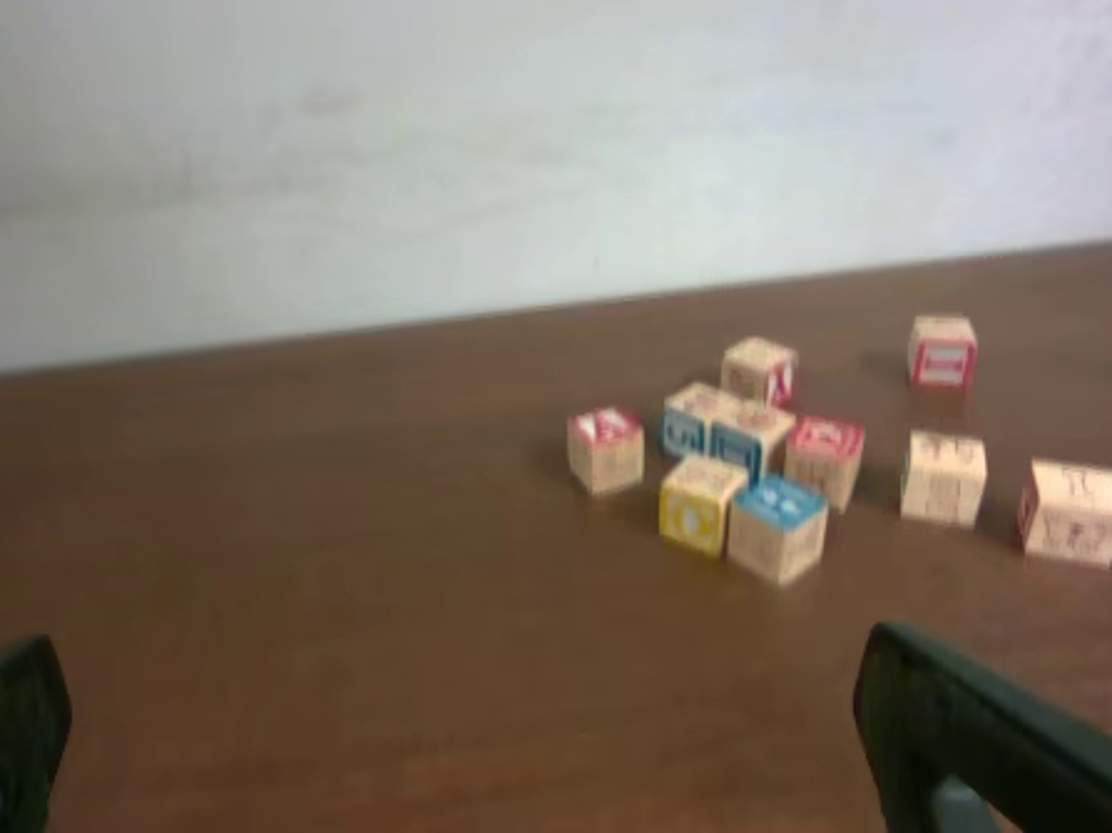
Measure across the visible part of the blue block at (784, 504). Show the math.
Real size ≈ 2.8 cm
Edge pixels: (749, 487), (809, 517)
Size in the image = √((809 - 749)² + (517 - 487)²) = 67 px
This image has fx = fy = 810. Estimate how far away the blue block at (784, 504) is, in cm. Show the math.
Depth = focal length × real size / size in the image = 810 × 2.8 / 67 = 33.9 cm
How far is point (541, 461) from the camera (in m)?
0.458
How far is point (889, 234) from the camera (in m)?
0.644
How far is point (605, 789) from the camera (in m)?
0.277
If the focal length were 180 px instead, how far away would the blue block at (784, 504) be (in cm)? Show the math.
Depth = focal length × real size / size in the image = 180 × 2.8 / 67 = 7.5 cm
